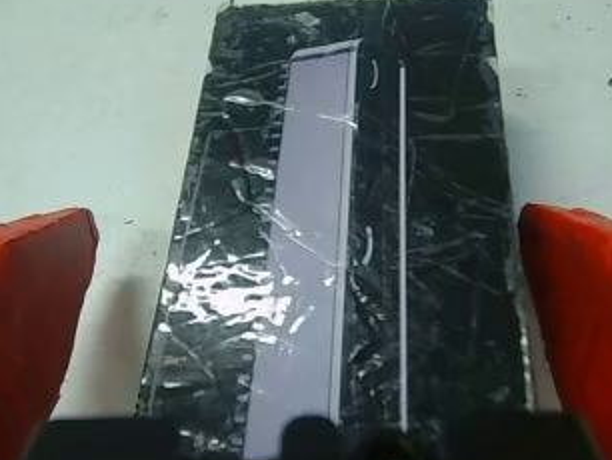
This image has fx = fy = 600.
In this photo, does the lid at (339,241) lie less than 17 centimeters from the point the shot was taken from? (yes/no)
yes
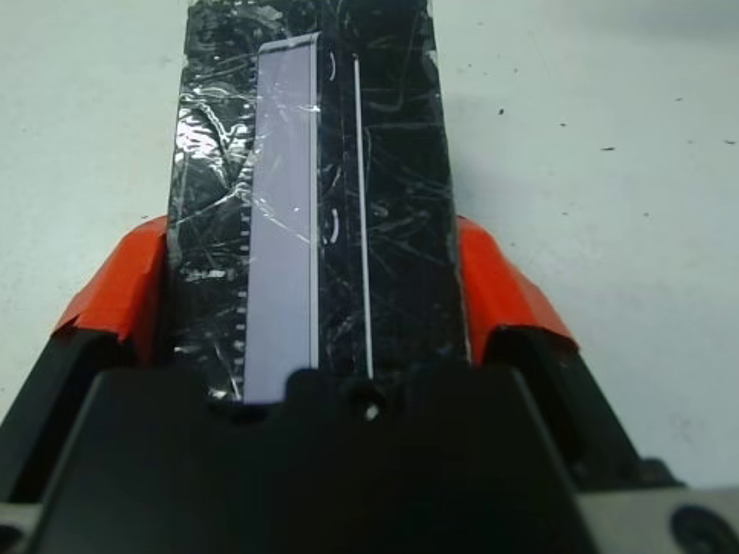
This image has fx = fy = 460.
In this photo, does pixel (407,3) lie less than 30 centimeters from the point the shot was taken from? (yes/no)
yes
